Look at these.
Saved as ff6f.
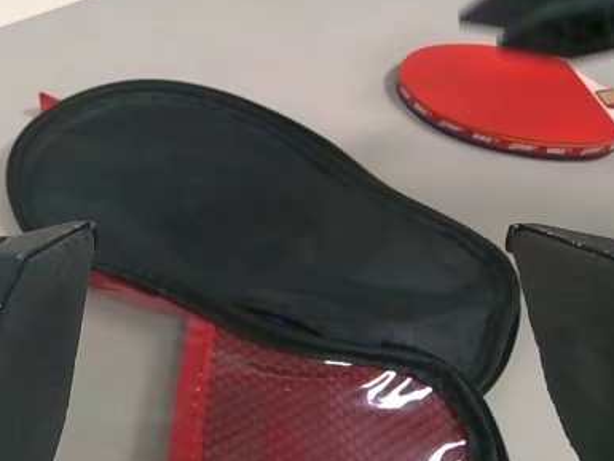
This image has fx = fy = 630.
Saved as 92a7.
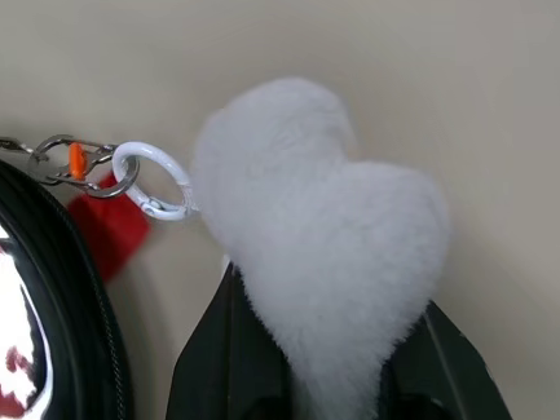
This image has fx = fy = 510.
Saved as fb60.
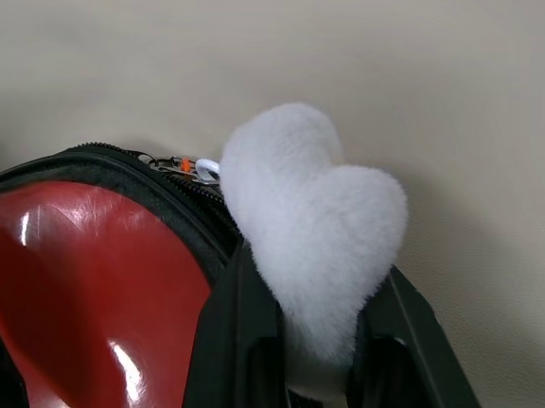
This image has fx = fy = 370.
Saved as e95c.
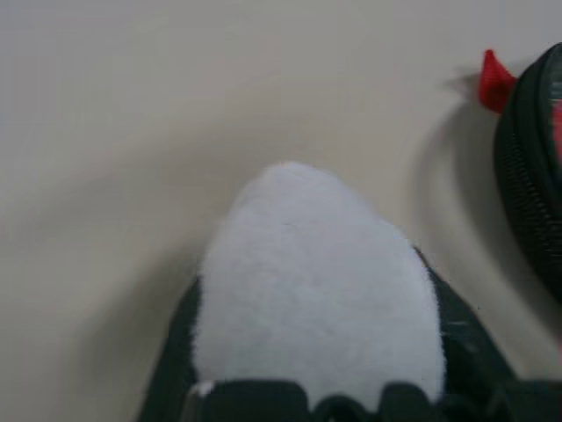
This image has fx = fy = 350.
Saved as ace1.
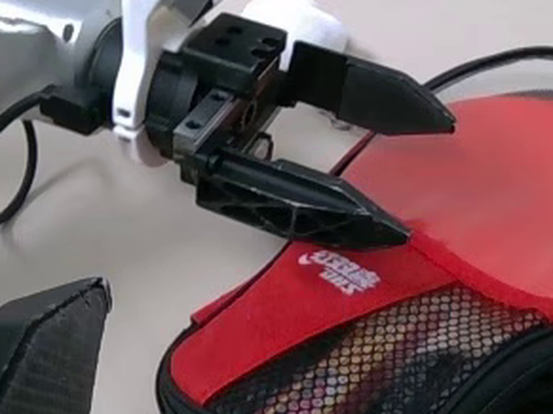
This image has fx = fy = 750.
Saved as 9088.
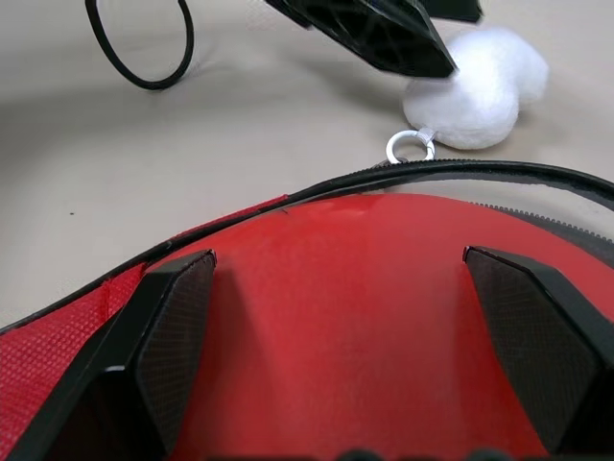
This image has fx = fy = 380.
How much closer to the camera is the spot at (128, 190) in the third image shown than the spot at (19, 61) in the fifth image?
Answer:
0.177 meters
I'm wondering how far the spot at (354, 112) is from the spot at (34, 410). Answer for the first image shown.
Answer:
around 0.389 meters
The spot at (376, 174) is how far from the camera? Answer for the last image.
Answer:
around 0.129 meters
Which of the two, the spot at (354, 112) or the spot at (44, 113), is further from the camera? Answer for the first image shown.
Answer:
the spot at (354, 112)
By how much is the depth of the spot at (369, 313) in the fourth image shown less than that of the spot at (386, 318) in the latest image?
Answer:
0.031 meters
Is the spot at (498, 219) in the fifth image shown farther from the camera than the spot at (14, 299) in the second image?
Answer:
yes
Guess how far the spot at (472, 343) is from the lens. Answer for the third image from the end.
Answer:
around 0.065 meters
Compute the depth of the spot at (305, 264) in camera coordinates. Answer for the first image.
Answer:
around 0.300 meters
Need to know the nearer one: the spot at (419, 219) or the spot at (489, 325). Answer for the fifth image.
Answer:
the spot at (489, 325)
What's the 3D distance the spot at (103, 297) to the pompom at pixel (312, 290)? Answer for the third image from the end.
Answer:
around 0.068 meters
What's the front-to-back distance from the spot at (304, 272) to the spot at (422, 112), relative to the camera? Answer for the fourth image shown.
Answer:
around 0.084 meters
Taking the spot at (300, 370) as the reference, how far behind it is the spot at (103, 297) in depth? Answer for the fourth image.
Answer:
around 0.042 meters
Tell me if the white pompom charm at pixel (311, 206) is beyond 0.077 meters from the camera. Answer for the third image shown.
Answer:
no
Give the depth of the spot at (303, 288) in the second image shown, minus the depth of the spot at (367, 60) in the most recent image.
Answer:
-0.108 meters
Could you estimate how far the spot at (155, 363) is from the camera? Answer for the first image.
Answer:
around 0.257 meters
